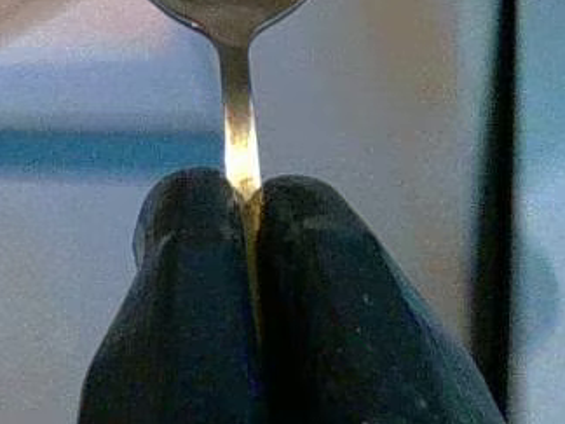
- Along the viewing direction, how far away is the spot at pixel 544,154?
- 26.6 centimeters
- Estimate the camera's range to the spot at pixel 102,138.
- 29.1 centimeters
- Is the spot at pixel 468,178 or the spot at pixel 337,231 the nearer one?
- the spot at pixel 337,231
- Compute the depth of the spot at pixel 476,145 in camera coordinates.
- 23.8 centimeters
- Can you tell if the spot at pixel 149,212 is closer to the camera than the spot at pixel 452,107? True or false?
- true
